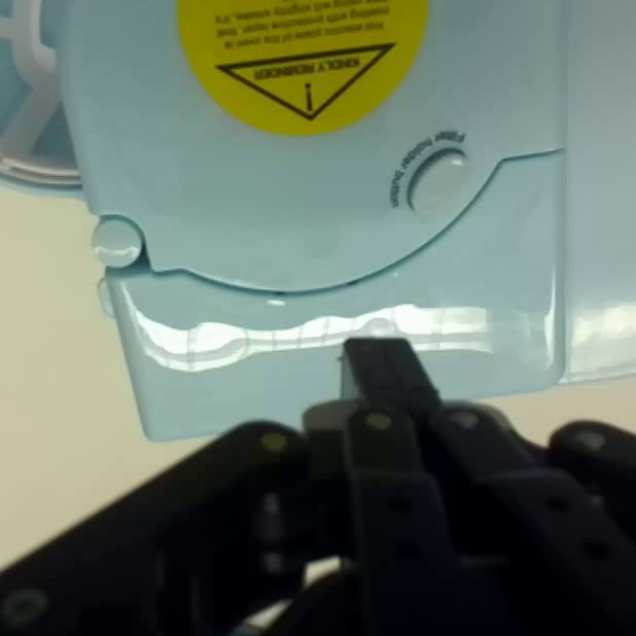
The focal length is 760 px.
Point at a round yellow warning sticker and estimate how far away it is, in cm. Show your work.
Pixel: (301, 13)
Edge pixels: (179, 27), (425, 27)
Span in pixels = 425 - 179 = 246 px
Actual span ≈ 6.5 cm
Depth = focal length × actual span / span in pixels = 760 × 6.5 / 246 = 20.1 cm
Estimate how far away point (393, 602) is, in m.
0.079
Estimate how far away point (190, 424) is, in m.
0.250
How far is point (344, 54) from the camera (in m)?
0.201
